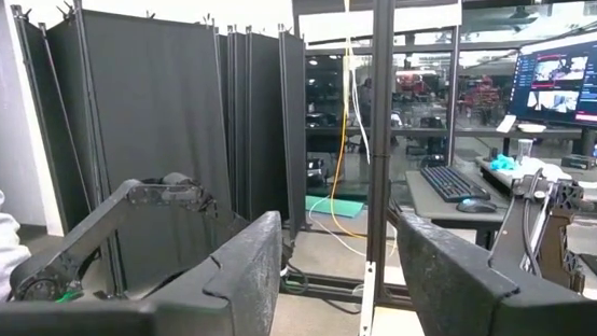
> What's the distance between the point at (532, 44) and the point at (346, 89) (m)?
2.148 m
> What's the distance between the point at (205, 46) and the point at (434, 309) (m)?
2.559 m
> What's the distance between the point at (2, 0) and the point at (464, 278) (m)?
3.996 m
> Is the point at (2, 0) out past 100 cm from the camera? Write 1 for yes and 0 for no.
1
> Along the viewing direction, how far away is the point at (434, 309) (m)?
0.081 m
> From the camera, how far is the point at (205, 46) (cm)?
239.6 cm
